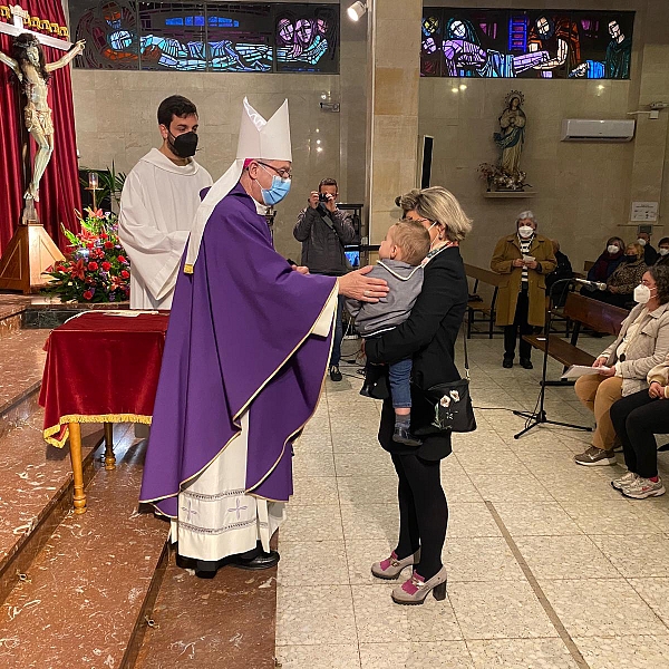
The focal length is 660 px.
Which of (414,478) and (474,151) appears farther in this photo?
(474,151)

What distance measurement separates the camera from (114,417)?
9.27 ft

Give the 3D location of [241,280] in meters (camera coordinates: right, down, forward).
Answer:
(-0.32, -0.19, 2.30)

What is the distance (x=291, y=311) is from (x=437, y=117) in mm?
8578

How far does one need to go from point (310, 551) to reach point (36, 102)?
5727 mm

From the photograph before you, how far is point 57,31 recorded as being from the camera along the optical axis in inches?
294

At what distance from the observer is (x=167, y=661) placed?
2213 millimetres

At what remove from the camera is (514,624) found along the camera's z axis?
2.61 m

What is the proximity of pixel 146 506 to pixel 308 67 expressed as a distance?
29.0ft

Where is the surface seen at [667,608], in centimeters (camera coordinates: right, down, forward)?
(137, 113, 273)

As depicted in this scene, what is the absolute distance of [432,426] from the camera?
249 centimetres

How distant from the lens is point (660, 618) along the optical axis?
2664 millimetres

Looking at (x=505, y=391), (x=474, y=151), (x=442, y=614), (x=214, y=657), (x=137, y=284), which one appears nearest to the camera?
(x=214, y=657)

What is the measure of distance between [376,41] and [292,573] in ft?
18.0

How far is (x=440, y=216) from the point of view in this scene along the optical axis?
2416 millimetres

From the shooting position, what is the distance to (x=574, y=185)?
33.8ft

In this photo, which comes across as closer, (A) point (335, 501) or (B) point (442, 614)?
(B) point (442, 614)

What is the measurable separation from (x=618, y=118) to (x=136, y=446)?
9.25m

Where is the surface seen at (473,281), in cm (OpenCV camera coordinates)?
(221, -84, 1053)

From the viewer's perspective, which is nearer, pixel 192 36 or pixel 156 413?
pixel 156 413

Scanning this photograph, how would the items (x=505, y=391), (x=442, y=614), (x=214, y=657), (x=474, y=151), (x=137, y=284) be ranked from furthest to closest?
(x=474, y=151) > (x=505, y=391) > (x=137, y=284) > (x=442, y=614) > (x=214, y=657)

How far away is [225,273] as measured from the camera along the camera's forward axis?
2.31m

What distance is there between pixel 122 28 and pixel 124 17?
17 cm
